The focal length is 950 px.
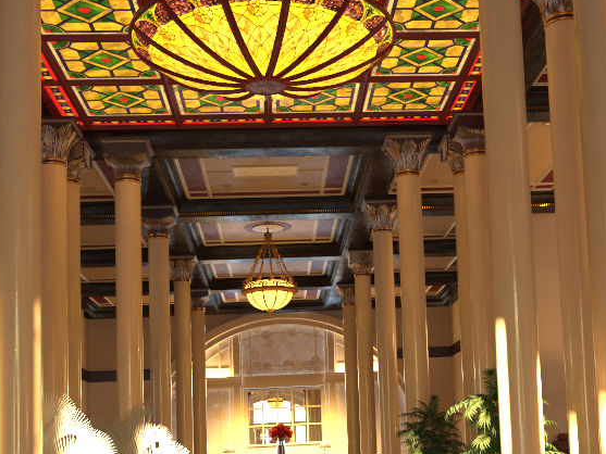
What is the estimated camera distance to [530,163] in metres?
16.2

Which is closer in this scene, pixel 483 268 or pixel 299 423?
pixel 483 268

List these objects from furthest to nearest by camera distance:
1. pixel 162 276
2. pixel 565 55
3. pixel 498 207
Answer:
pixel 162 276 > pixel 565 55 > pixel 498 207

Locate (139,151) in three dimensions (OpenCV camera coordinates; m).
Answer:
(-2.23, -1.00, 13.46)

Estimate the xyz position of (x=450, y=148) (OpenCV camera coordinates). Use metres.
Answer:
(2.09, -1.10, 13.58)

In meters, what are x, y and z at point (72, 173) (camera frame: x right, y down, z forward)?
(-3.16, -0.70, 13.51)

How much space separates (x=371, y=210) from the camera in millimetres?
16953

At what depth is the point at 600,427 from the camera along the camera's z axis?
7.42m

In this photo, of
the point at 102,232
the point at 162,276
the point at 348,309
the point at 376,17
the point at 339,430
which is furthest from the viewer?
the point at 339,430

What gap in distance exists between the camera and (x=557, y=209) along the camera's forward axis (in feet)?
28.5

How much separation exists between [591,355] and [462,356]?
4937 mm

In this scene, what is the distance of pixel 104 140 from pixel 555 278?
951cm

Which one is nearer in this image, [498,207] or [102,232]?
[498,207]

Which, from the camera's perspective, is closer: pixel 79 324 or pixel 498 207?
pixel 498 207

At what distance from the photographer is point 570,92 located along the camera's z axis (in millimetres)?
8817

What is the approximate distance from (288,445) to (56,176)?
17.7m

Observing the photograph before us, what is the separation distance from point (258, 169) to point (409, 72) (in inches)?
176

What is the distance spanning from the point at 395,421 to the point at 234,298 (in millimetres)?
12665

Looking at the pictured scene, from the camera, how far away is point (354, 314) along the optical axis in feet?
81.4

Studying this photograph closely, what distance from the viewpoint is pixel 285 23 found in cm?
1009

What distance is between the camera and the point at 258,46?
10339mm

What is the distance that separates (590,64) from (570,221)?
1.39m

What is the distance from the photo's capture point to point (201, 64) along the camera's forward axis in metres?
10.8
